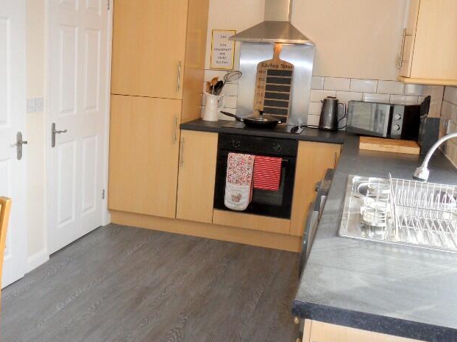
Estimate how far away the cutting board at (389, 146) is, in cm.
322.0
